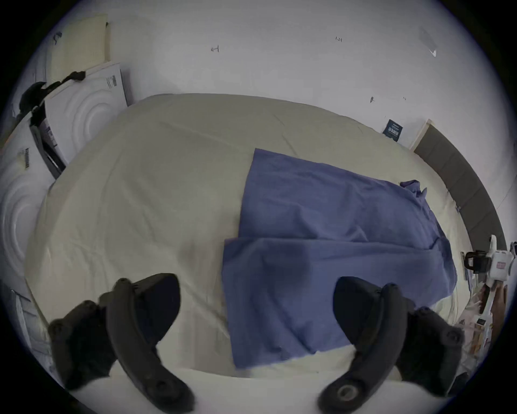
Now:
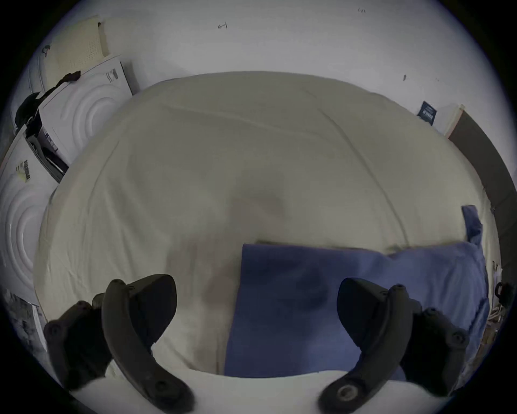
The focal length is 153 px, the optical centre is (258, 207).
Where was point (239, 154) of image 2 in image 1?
[228, 175]
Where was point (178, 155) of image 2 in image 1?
[189, 172]
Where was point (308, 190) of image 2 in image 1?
[266, 195]
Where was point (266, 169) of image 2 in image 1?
[243, 184]
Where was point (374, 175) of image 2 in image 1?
[311, 186]
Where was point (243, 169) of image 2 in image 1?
[230, 183]
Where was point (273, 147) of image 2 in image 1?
[248, 171]
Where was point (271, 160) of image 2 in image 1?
[246, 179]
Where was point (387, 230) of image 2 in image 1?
[314, 217]
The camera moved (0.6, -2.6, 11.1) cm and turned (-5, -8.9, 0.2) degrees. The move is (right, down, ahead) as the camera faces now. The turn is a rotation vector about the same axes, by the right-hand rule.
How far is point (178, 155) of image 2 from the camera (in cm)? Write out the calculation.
In image 1: (189, 172)
Lens distortion: too large to triangulate
Depth by eye ≈ 15.6 cm
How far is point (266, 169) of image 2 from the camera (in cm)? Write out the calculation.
In image 1: (243, 184)
Lens distortion: small
Corrected for the turn = (243, 184) rotated by (5, 8.9, -0.2) degrees = (267, 170)
Disparity in x = 267 - 266 = 1 px, too small to triangulate
Depth by eye ≈ 14.0 cm
